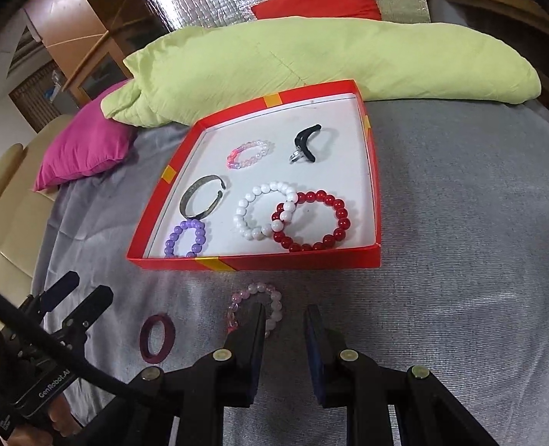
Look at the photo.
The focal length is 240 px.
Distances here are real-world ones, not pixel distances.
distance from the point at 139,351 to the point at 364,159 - 29.4 cm
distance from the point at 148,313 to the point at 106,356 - 9.5 cm
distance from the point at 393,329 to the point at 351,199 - 10.9 cm
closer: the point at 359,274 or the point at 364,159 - the point at 359,274
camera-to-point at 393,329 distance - 12.4 cm
